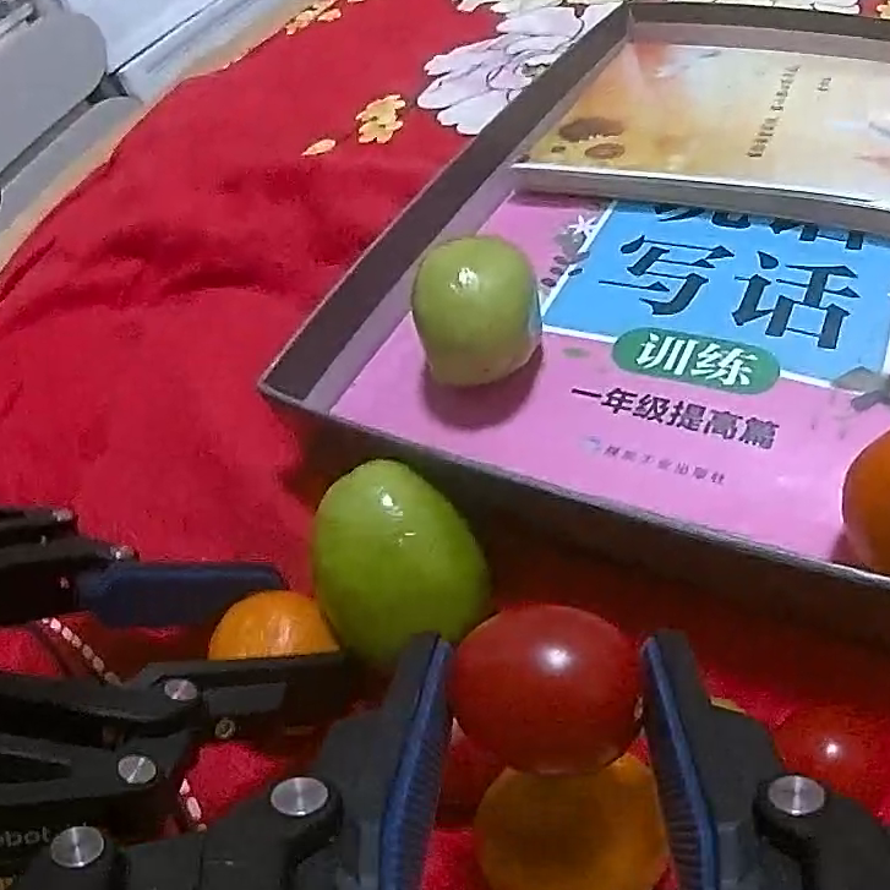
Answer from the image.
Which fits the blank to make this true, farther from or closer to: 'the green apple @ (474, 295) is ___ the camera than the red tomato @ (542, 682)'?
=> farther from
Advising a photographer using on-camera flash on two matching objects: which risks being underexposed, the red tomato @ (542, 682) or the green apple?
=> the green apple
